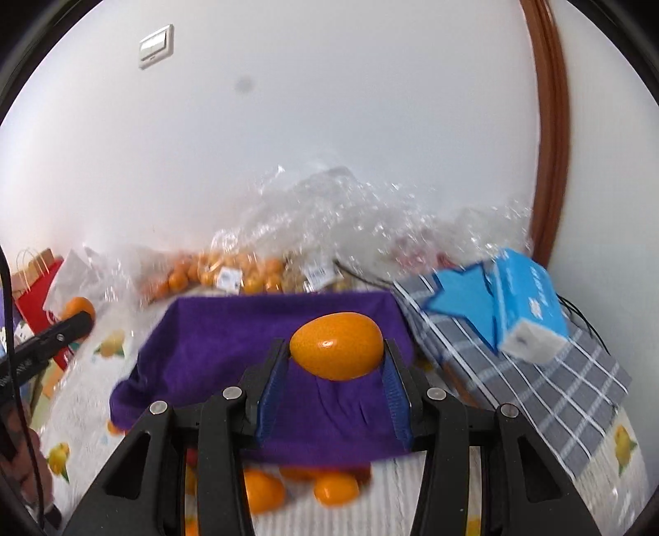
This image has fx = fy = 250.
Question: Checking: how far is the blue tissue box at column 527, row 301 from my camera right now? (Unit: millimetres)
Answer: 221 millimetres

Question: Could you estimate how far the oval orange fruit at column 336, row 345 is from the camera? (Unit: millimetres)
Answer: 97 millimetres

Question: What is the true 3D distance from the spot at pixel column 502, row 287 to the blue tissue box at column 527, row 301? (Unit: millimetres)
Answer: 60 millimetres

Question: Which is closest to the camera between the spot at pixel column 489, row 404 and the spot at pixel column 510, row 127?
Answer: The spot at pixel column 489, row 404

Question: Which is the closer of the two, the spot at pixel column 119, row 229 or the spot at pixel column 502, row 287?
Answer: The spot at pixel column 502, row 287

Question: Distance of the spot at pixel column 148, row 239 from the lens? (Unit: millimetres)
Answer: 473 millimetres

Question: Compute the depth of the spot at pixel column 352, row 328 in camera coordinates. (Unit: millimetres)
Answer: 101 millimetres

